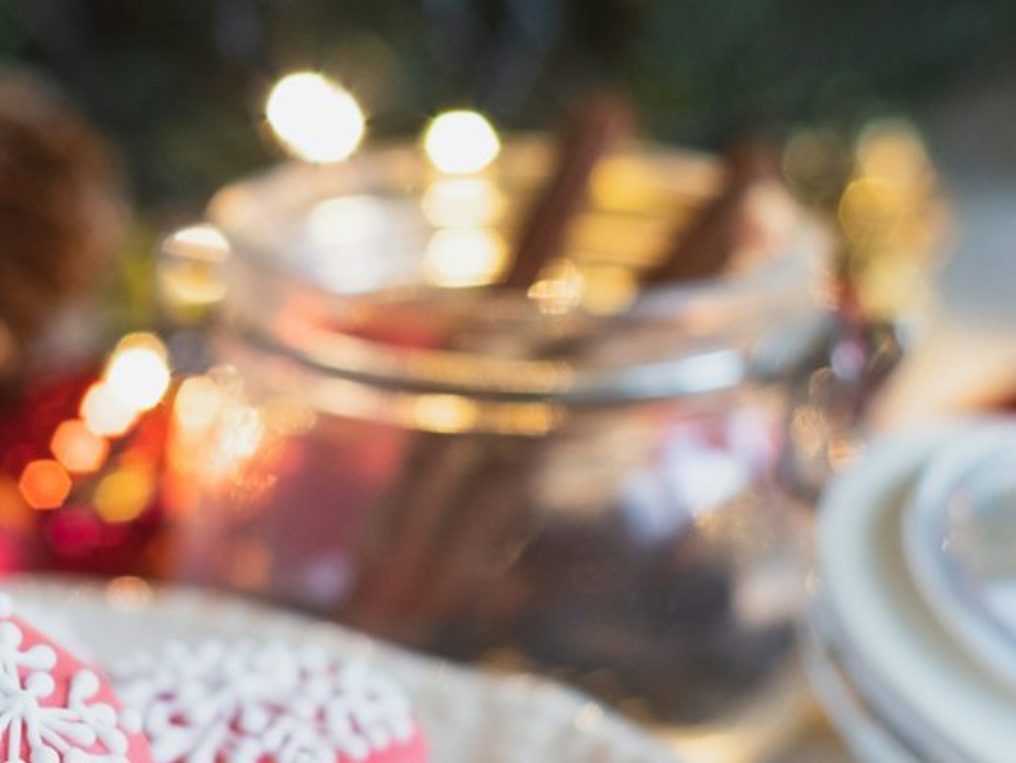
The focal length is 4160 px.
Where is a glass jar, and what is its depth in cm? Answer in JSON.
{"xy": [522, 431], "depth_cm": 57.1}
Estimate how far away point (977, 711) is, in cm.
51.6
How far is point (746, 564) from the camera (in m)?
0.58
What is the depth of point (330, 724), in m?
0.49
